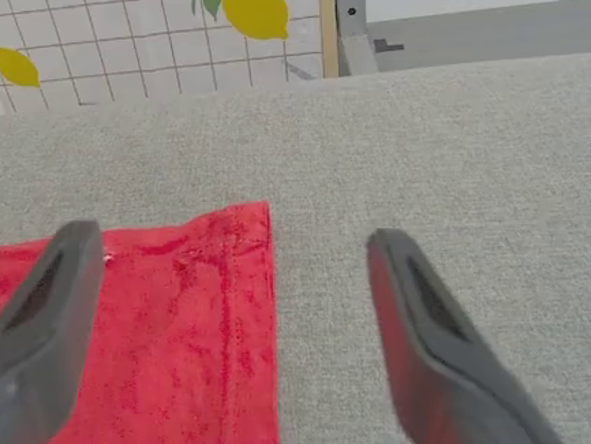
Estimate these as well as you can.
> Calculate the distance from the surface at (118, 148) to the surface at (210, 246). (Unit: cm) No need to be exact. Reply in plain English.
Straight-line distance, the surface at (118, 148) to the surface at (210, 246): 11 centimetres.
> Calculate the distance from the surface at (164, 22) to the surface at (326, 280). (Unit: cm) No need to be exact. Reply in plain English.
Straight-line distance, the surface at (164, 22) to the surface at (326, 280): 68 centimetres.
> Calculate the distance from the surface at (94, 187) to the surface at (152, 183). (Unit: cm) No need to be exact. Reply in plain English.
Straight-line distance, the surface at (94, 187) to the surface at (152, 183): 3 centimetres.
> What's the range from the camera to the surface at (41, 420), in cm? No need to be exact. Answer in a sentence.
The surface at (41, 420) sits 8 centimetres from the camera.
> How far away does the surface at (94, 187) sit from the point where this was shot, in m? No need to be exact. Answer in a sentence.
Along the camera's viewing axis, the surface at (94, 187) is 0.31 metres out.
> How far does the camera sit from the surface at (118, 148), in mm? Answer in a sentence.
From where the picture was taken, the surface at (118, 148) is about 338 millimetres away.
